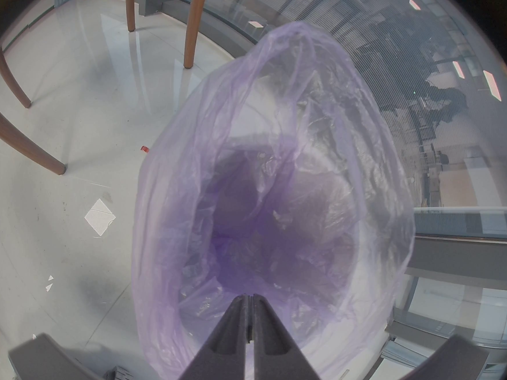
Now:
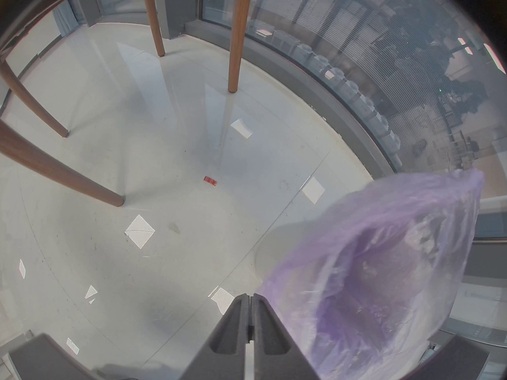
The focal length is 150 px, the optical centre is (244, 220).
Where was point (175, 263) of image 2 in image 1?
[106, 234]
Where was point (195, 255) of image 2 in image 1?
[125, 226]
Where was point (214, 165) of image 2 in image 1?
[153, 136]
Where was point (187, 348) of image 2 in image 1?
[122, 328]
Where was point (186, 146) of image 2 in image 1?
[130, 116]
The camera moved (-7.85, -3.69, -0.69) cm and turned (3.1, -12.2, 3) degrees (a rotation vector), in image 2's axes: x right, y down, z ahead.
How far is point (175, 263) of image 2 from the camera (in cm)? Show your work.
In image 1: (106, 234)
Lens distortion: too large to triangulate
Depth by eye ≈ 30.6 cm
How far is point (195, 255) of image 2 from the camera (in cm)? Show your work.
In image 1: (125, 226)
Lens distortion: too large to triangulate
Depth by eye ≈ 31.4 cm
